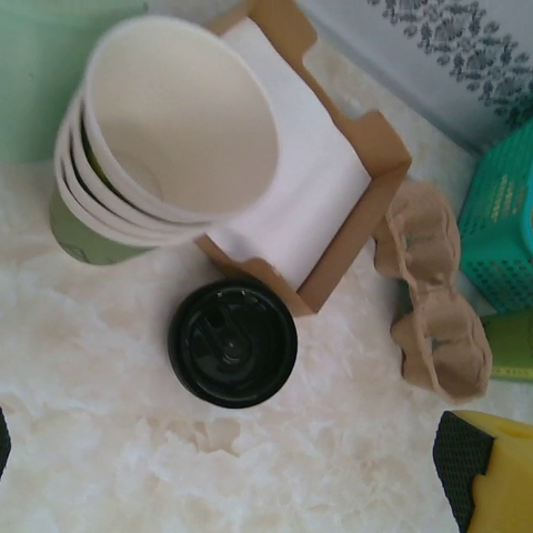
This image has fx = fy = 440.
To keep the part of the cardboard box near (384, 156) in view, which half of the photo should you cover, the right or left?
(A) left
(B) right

(A)

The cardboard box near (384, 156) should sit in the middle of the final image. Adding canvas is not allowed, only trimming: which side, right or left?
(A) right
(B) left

(B)

